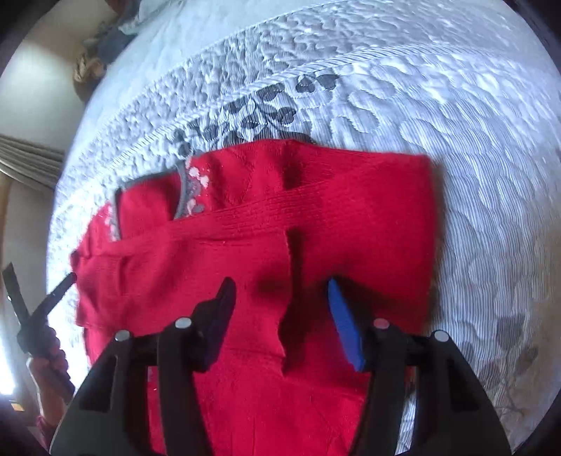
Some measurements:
depth check: the sweater located at (368,210) vs the sleeve located at (210,253), which is farther
Return JSON.
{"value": "sleeve"}
is the spot at pixel (395,98) nearer to camera compared to the spot at pixel (210,333)
Return JSON.
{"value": false}
Please identify which of the spot at pixel (426,198) and the spot at pixel (106,270) is nearest the camera. Return JSON.
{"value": "spot at pixel (426,198)"}
Find the distance between the spot at pixel (335,315) and the camera. [metres] Return JSON.
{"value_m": 0.097}
I'm wondering how far the spot at pixel (209,323) is from the sweater located at (368,210). [metres] Return JSON.
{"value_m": 0.092}
What's the depth to the spot at pixel (209,323)? [metres] Return JSON.
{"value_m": 0.078}
Depth reading at the spot at pixel (400,106)? [metres] Return JSON.
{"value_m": 0.114}
